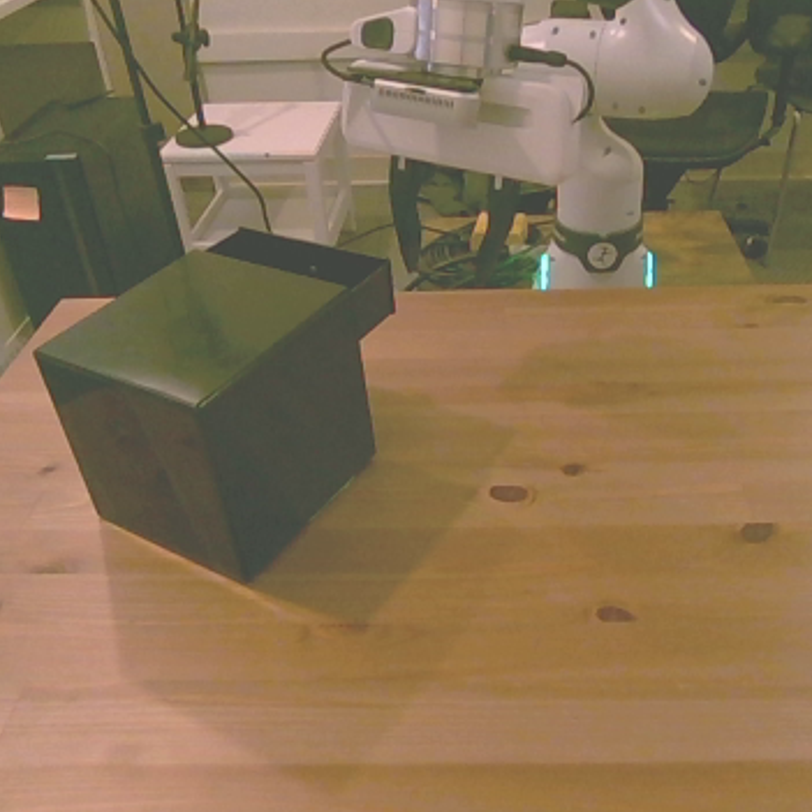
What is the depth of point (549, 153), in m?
0.673
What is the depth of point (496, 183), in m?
0.710
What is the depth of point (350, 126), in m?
0.746
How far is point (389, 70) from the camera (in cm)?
70.1
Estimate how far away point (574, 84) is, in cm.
66.1
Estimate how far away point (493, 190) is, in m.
0.712
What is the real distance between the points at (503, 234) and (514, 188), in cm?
4.1
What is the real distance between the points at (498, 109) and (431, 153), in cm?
6.8
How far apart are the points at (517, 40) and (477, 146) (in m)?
0.082
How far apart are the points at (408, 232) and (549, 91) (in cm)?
17.6
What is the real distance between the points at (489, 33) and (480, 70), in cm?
2.6
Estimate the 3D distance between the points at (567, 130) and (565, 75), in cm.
4.0
